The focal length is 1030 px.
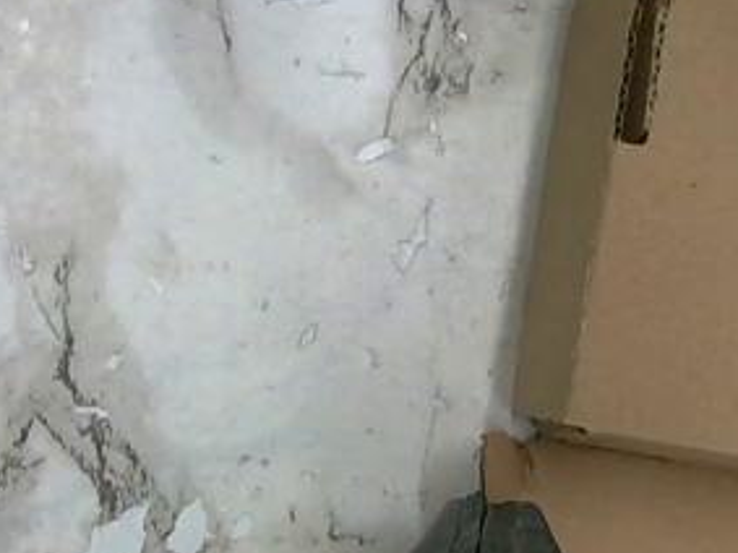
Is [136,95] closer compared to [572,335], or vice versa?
[572,335]

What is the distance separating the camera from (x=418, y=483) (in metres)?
0.167

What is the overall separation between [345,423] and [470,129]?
2.07 inches

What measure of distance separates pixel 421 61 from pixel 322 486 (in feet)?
0.232

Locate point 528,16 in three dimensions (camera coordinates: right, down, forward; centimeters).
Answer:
(2.7, -4.3, 17.5)

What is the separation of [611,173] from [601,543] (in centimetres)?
6.2

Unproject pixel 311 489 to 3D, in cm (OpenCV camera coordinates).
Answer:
(-0.9, 3.4, 16.6)

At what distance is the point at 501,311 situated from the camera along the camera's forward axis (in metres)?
0.170

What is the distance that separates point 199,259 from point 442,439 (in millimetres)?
48

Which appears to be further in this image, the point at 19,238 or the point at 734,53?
the point at 19,238

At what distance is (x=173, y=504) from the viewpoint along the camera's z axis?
164 millimetres

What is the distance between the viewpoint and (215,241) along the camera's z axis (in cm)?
16.8

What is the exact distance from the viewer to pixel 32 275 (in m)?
0.165

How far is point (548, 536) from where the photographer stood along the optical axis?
0.122 m

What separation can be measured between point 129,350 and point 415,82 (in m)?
0.062

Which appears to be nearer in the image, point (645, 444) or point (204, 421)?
point (645, 444)

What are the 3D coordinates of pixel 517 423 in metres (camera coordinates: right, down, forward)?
(0.025, 0.025, 0.169)

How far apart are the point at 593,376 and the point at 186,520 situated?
69mm

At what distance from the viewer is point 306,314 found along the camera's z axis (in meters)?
0.168

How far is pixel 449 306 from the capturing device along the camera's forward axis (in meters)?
0.170

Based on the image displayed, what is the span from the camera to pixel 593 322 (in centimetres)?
14.0
